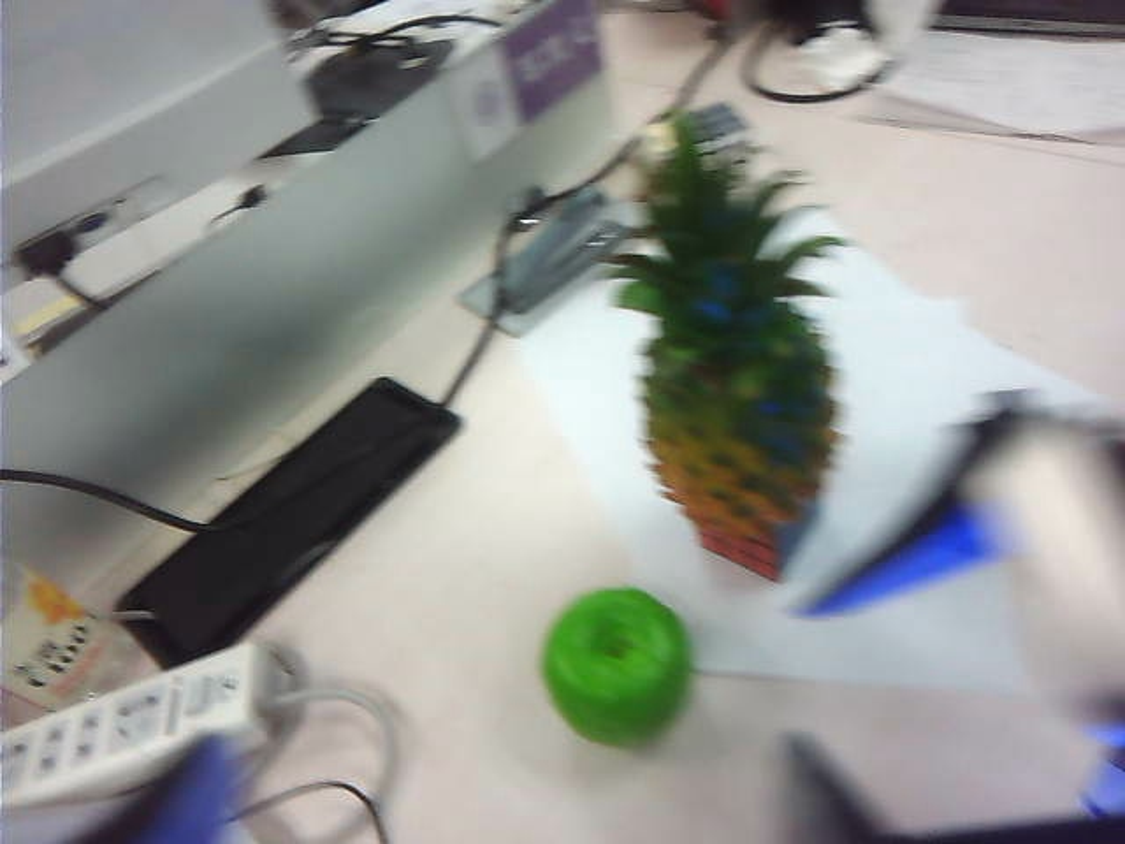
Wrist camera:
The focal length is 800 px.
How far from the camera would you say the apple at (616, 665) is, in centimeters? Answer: approx. 39.7 cm
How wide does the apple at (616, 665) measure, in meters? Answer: approx. 0.077 m
